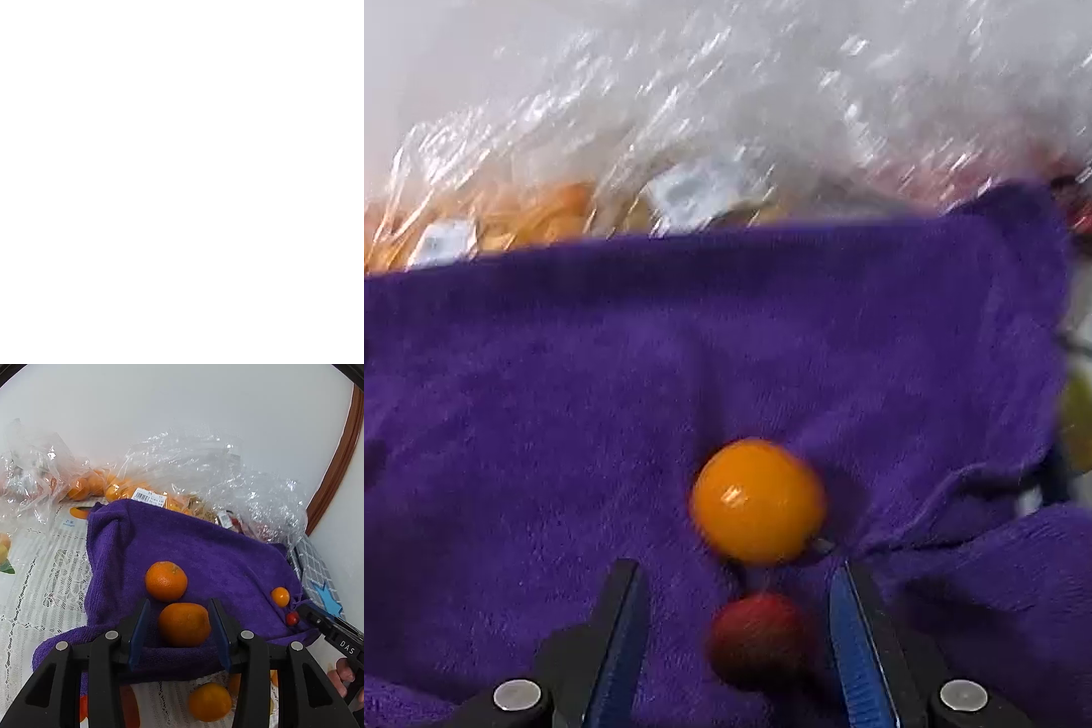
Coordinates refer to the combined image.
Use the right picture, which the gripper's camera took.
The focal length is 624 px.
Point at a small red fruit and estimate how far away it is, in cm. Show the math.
Pixel: (760, 640)
Edges: (711, 666), (806, 621)
Size in the image = √((806 - 711)² + (666 - 621)²) = 105 px
True size ≈ 2.2 cm
Depth = focal length × true size / size in the image = 624 × 2.2 / 105 = 13.1 cm
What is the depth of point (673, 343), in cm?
24.5
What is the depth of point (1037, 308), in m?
0.18
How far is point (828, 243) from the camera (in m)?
0.24
